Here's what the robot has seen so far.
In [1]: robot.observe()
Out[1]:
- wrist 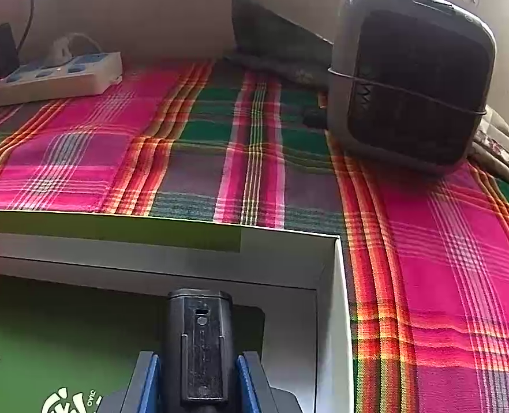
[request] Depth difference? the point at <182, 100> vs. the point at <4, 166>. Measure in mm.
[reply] 95
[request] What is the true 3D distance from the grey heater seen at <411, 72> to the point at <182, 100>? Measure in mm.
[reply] 199
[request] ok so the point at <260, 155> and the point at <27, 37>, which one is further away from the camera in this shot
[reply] point at <27, 37>
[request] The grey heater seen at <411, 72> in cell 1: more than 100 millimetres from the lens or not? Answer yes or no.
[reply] Yes
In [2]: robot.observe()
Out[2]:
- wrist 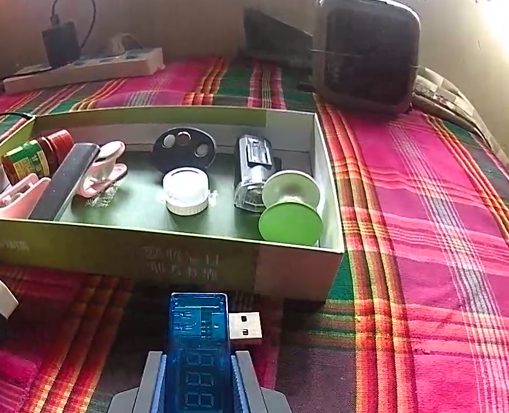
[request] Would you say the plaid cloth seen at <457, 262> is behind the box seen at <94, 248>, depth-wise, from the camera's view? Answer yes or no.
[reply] Yes
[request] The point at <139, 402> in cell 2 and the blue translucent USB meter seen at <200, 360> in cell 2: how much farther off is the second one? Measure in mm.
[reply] 30
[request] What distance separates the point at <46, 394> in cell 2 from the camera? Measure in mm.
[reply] 118
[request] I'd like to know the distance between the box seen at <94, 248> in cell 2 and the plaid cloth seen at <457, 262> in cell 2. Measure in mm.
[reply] 216
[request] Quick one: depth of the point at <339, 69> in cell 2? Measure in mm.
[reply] 362
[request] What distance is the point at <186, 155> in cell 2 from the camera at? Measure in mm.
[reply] 244
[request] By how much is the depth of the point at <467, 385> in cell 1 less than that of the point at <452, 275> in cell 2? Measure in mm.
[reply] 63
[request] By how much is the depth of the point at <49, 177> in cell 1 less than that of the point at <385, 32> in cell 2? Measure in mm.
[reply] 115
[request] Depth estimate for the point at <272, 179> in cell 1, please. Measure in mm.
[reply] 226
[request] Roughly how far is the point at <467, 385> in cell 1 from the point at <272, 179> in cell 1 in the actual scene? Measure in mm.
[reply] 163
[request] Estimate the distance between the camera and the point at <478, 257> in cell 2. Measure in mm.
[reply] 208
